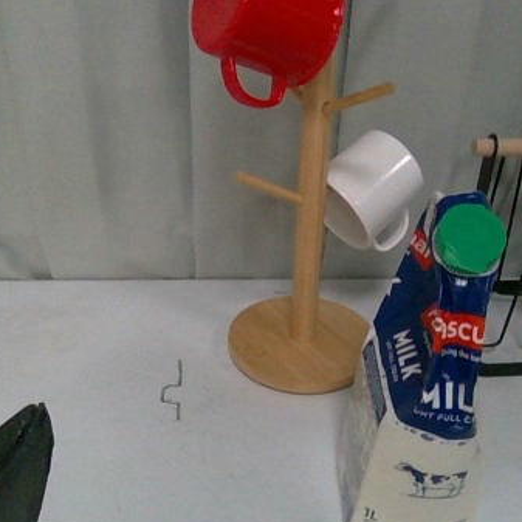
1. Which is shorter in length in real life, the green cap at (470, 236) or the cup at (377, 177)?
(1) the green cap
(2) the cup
(1)
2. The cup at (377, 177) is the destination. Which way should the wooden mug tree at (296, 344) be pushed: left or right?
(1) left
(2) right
(2)
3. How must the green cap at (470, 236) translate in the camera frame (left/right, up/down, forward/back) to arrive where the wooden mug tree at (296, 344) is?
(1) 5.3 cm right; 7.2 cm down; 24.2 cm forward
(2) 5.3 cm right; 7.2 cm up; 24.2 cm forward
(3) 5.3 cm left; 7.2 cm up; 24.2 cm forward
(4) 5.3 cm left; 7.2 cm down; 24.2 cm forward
(4)
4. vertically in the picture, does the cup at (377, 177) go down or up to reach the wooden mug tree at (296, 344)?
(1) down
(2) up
(1)
